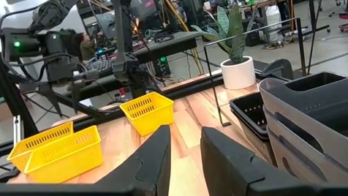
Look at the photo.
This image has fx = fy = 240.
depth check: point x=308, y=80 vs point x=179, y=42, which is farther
Tell me briefly.
Answer:
Point x=179, y=42, by depth.
Measure point x=137, y=100 to point x=179, y=42, straight line. Tell me briefly.
Answer:
Around 501 millimeters.
Depth reading at the potted plant at x=235, y=55? Tell me briefly.
Answer:
Approximately 702 millimeters.
Can you tell how far point x=329, y=51 is from the camera? Answer in a sentence.
Answer:
Point x=329, y=51 sits about 3094 millimeters away.
i need the depth for point x=131, y=150
Answer in a sentence.
Answer:
It's 545 millimeters away.
Give the depth of point x=137, y=100 relative to the camera. Answer in a sentence.
Answer:
That's 700 millimeters.
Which one's nearer, point x=15, y=2 or point x=330, y=112? Tell me briefly.
Answer:
point x=330, y=112
How much is the distance from the potted plant at x=235, y=55 to point x=15, y=2? Tell me briefly.
Answer:
Best guess: 4356 millimeters.
